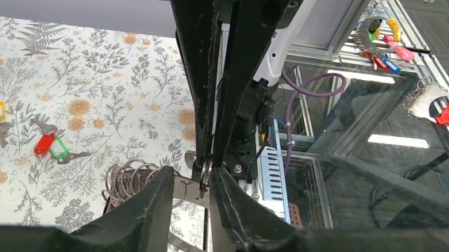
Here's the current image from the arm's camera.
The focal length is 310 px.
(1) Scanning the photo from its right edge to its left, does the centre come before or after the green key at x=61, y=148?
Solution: before
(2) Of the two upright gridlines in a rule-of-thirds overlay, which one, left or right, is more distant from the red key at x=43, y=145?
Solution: right
